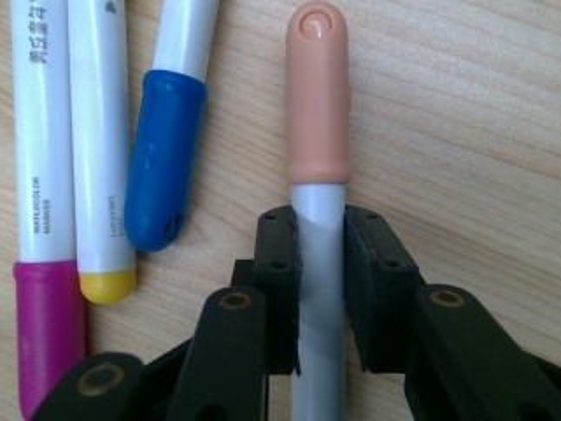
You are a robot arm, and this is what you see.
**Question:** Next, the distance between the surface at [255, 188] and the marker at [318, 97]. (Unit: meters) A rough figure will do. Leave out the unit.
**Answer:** 0.04

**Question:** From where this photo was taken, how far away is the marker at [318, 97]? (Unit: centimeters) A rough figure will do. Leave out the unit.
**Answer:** 8

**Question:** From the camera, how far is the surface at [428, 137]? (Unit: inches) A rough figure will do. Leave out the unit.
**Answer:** 4

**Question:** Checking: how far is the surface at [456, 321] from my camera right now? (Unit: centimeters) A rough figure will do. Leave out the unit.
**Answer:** 6

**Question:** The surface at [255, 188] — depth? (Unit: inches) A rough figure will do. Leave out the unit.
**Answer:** 4

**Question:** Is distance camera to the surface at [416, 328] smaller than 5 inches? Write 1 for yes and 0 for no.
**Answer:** 1

